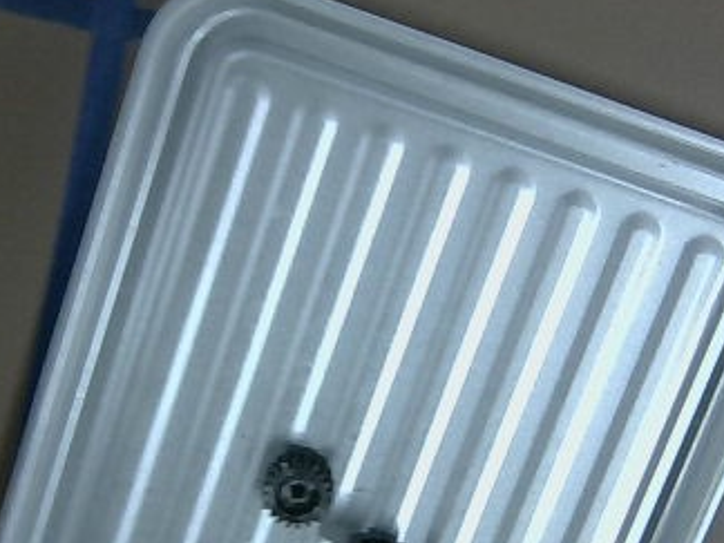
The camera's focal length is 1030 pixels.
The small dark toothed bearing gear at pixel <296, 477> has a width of 0.8 inches.
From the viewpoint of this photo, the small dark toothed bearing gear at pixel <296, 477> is 11.9 inches away.
